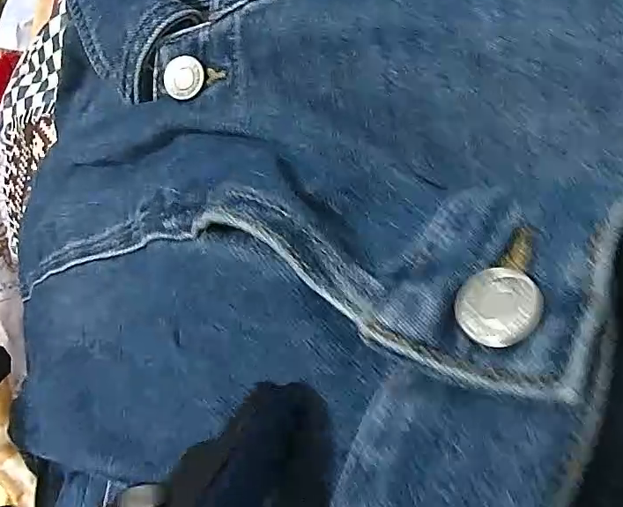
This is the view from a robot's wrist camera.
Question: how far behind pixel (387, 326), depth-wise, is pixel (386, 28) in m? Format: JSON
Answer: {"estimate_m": 0.035}

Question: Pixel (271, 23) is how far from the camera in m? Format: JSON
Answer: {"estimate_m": 0.166}

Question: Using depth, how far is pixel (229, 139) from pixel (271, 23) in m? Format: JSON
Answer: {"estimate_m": 0.040}

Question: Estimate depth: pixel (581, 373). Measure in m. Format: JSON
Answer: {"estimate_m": 0.073}

